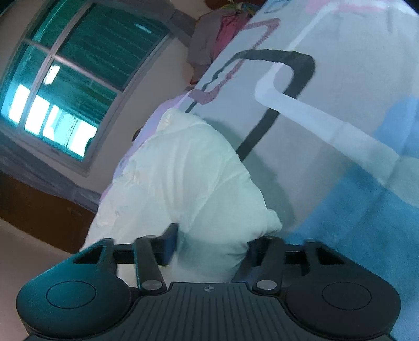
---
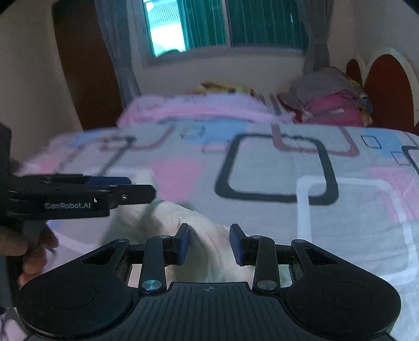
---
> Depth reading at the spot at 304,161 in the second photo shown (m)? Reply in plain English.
The spot at 304,161 in the second photo shown sits about 0.43 meters away.
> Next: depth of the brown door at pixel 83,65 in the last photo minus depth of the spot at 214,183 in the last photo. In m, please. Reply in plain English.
Roughly 1.32 meters farther from the camera.
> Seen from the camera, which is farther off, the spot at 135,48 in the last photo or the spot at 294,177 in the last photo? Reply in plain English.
The spot at 135,48 in the last photo is further.
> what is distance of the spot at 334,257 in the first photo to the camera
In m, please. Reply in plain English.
Around 0.07 meters.
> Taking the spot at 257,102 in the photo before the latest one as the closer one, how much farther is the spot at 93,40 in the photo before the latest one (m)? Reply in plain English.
0.99 meters behind.
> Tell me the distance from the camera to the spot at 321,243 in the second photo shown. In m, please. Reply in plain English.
Close to 0.27 meters.
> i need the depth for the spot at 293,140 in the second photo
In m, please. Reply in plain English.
Looks like 0.51 meters.
